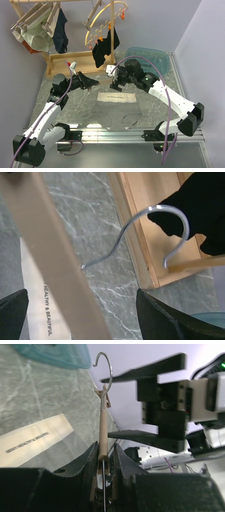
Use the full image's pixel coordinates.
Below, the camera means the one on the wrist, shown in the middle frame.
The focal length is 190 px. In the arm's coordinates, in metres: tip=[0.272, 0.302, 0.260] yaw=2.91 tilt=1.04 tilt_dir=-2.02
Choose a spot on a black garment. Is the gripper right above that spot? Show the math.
Black garment: at (215, 204)
Going straight down, the gripper lands at: (80, 294)
Gap right in the picture ≈ 0.222 m
Gap up in the picture ≈ 0.134 m
Picture right, in the arm's axes = (cos(yaw), sin(yaw)) = (cos(2.91), sin(2.91)) = (-0.973, 0.230)
Picture up, in the arm's axes = (-sin(yaw), cos(yaw)) = (-0.230, -0.973)
Move = gap right × picture right + gap up × picture up = 0.222 × (-0.973, 0.230) + 0.134 × (-0.230, -0.973) = (-0.247, -0.079) m
Target = tip + move = (0.272, 0.302) + (-0.247, -0.079) = (0.025, 0.223) m
Distance to move = √((-0.247)² + (-0.079)²) = 0.259 m
Lined up (within 0.02 m)? 0.259 ≥ 0.02, so no
